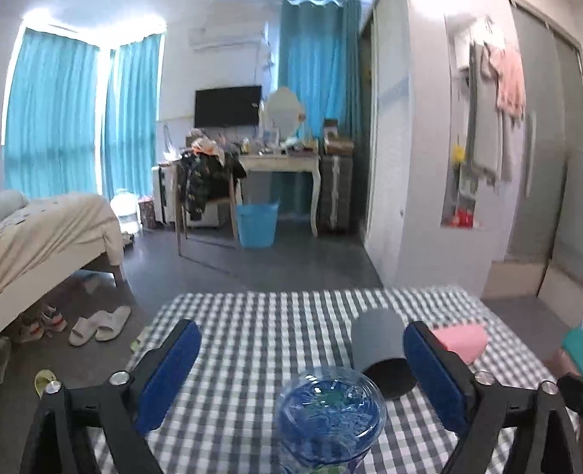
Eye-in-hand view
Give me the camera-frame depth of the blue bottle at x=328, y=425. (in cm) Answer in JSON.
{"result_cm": 12.1}
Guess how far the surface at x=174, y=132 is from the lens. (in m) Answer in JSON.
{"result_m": 2.676}
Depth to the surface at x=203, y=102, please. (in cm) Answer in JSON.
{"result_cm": 248.3}
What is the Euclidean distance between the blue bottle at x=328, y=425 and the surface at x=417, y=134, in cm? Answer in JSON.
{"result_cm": 121.4}
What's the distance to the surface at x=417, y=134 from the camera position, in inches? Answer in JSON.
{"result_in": 41.1}
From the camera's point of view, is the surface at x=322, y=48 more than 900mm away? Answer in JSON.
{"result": true}
